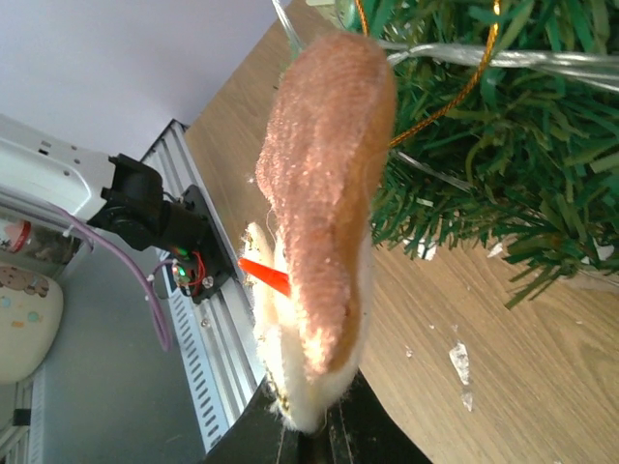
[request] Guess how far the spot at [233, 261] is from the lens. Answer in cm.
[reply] 47.3 cm
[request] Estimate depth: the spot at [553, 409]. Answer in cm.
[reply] 23.2 cm
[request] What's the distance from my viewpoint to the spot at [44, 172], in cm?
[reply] 35.8 cm
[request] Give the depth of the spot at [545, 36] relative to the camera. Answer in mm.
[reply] 75 mm
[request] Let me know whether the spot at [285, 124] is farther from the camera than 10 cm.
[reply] No
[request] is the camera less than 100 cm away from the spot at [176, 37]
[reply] Yes
